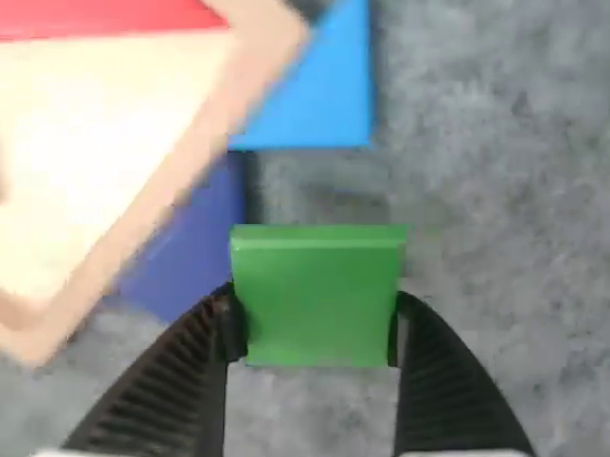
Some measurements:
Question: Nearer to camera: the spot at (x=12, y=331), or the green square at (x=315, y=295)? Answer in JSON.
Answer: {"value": "green square at (x=315, y=295)"}

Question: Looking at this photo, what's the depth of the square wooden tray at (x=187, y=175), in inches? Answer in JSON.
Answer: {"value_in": 4.5}

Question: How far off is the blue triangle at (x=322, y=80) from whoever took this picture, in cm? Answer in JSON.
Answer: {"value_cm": 10.5}

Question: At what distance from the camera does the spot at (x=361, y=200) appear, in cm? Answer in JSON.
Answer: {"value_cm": 12.6}

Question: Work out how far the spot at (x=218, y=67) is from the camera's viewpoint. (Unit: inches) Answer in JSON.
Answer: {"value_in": 4.3}

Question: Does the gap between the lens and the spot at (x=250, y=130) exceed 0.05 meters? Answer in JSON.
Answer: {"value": true}

